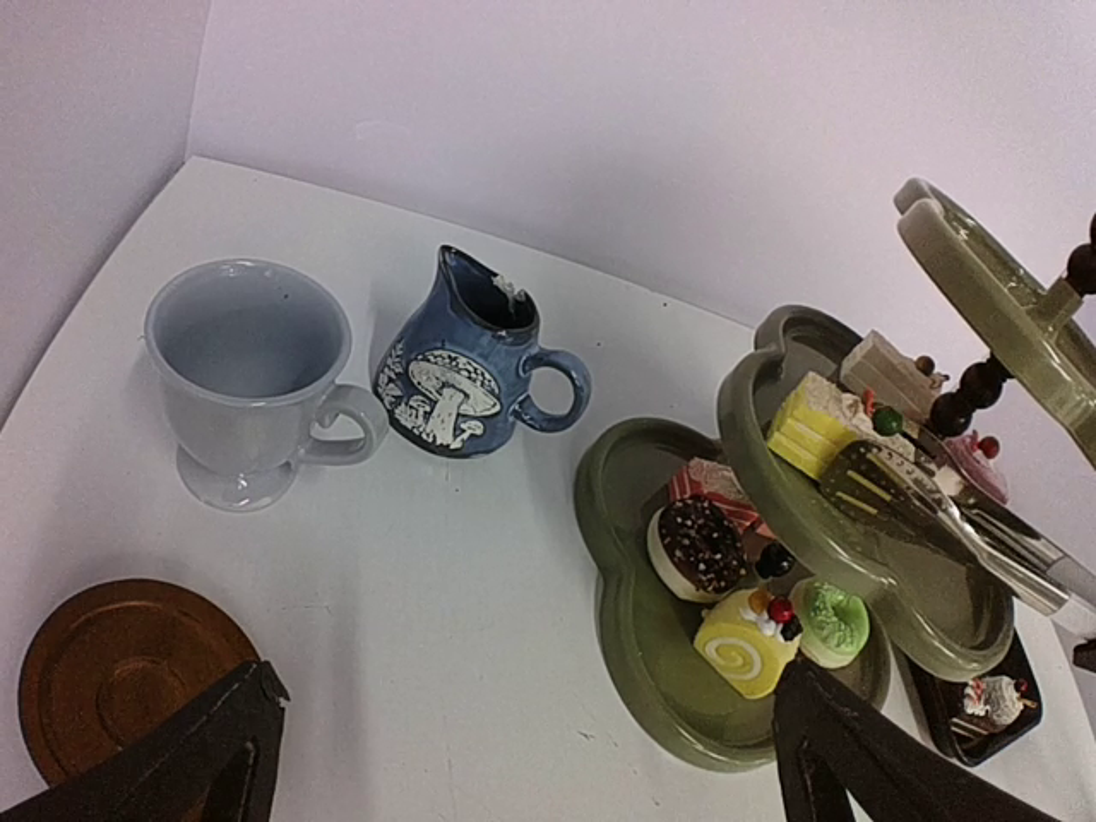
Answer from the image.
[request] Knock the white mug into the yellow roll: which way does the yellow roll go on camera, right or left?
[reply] right
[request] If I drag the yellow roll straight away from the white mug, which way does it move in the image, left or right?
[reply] right
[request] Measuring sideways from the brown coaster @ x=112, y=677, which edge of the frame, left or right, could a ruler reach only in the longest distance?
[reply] right
